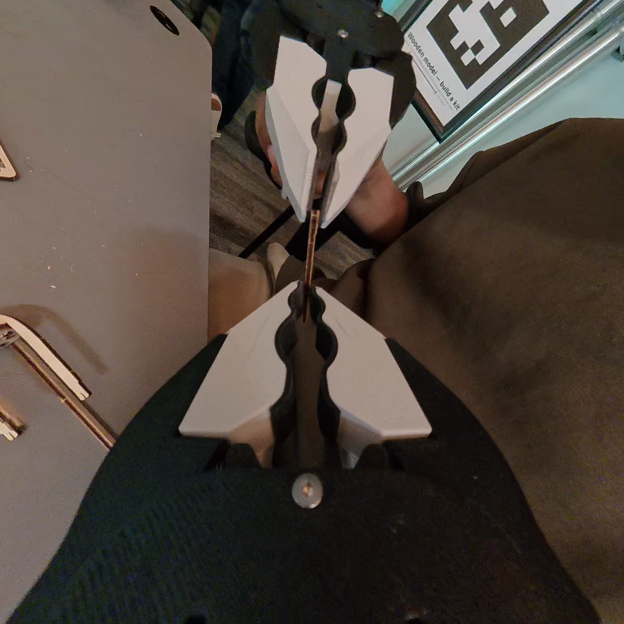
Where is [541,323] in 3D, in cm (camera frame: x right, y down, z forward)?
(16.0, 0.8, 18.3)

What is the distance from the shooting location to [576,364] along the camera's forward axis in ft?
0.532

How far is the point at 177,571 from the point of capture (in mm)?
41

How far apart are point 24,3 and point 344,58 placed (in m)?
0.248

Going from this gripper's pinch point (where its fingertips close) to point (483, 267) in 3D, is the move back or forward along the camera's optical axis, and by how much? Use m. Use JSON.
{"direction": "forward", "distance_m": 0.073}

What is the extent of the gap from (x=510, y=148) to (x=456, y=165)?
9.984 feet

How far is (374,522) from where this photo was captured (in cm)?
4.6

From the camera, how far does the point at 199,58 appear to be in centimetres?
35.6

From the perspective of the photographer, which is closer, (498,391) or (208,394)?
(208,394)

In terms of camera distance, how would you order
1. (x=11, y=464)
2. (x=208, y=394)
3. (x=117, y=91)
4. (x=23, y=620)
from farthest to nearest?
(x=117, y=91)
(x=11, y=464)
(x=208, y=394)
(x=23, y=620)

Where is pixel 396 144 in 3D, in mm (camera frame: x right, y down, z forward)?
(943, -1856, 2906)

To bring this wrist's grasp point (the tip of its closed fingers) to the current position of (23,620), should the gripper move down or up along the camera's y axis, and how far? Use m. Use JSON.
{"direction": "down", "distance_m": 0.061}

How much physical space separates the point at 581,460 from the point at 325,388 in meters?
0.174

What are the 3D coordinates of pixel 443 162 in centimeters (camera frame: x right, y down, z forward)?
(134.0, -151.9, 266.3)

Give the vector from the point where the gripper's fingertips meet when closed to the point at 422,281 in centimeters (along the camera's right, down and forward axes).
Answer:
(10.9, -1.5, 10.5)

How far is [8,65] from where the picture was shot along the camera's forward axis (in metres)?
0.165

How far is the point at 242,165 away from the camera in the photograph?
5.558 feet

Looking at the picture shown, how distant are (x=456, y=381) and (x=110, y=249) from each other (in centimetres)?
25.4

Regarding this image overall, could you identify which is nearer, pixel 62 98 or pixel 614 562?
pixel 614 562

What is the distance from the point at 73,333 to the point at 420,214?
0.386m

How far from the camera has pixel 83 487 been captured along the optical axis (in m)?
0.113

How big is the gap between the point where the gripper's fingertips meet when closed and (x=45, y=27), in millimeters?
286

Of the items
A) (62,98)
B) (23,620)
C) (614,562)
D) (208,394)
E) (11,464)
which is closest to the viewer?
(23,620)

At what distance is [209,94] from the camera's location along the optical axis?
1.101ft

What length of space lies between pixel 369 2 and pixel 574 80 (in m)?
3.233

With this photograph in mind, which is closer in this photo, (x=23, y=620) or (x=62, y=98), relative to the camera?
(x=23, y=620)

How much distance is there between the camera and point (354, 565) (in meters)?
0.041
